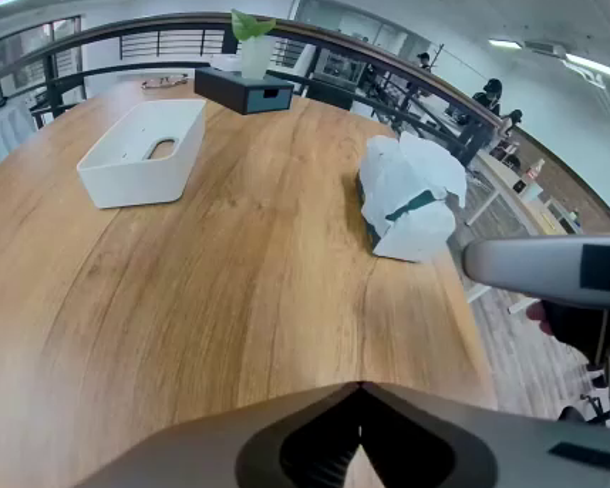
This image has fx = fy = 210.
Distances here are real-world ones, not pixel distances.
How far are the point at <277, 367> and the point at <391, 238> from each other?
approximately 7.0 inches
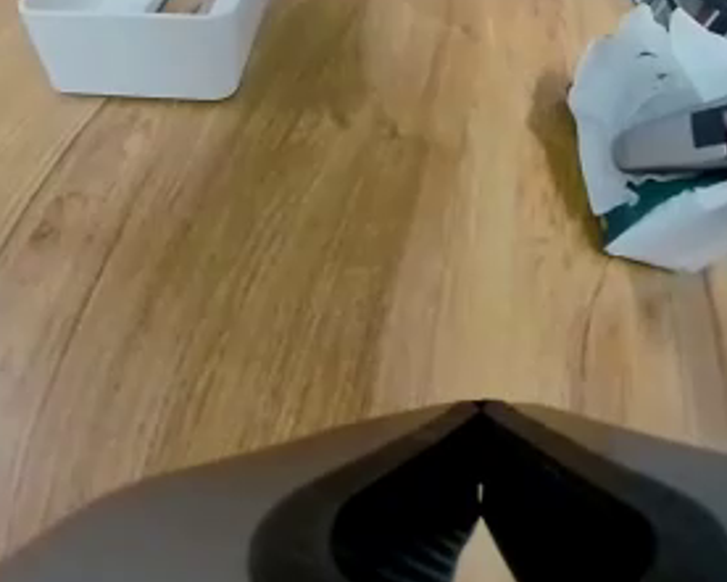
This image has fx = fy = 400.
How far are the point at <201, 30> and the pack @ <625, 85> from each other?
approximately 9.7 inches
